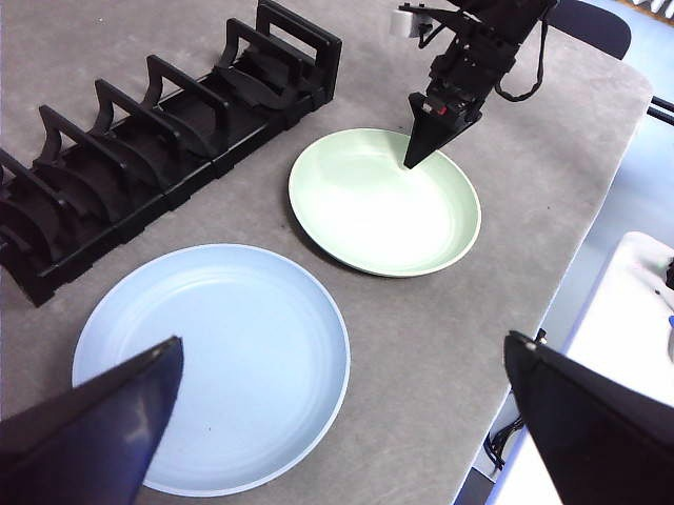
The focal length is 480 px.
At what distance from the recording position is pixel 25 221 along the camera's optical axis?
40.0cm

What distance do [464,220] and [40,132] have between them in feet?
1.479

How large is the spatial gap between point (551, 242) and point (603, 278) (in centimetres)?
6.4

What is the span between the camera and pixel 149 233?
44.5 cm

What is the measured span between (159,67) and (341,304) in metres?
0.294

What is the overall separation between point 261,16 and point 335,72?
10.9cm

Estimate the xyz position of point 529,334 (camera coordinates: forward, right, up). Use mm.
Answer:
(449, 172, -76)

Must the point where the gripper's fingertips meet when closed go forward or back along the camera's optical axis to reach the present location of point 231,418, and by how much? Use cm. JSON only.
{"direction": "forward", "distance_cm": 22.4}

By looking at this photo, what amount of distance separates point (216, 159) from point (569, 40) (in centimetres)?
65.4

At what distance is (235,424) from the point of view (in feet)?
1.164

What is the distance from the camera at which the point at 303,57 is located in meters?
0.563

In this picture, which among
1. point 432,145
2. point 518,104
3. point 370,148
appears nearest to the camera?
point 432,145

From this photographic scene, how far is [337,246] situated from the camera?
1.529 ft

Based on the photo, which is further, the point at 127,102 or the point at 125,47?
the point at 125,47

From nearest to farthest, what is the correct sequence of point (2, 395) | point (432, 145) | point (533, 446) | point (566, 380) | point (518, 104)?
1. point (566, 380)
2. point (2, 395)
3. point (533, 446)
4. point (432, 145)
5. point (518, 104)

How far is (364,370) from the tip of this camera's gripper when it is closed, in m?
0.278

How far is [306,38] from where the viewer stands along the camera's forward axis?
0.550m

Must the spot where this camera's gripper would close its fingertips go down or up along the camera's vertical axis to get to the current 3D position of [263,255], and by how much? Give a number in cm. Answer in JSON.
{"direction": "up", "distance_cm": 2.5}

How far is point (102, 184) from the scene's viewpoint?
43.8 centimetres

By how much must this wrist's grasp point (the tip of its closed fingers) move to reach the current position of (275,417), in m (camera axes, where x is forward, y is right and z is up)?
(0.229, -0.052, -0.097)

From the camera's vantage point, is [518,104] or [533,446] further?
[518,104]

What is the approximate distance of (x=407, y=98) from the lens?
636mm

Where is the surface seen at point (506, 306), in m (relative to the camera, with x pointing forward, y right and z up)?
(0.463, 0.155, -0.052)

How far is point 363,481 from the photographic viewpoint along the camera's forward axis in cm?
35.1

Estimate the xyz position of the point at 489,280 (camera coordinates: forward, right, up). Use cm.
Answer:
(47.8, 14.4, -2.7)

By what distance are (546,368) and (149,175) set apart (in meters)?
0.426

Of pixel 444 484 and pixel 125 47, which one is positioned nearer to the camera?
pixel 444 484
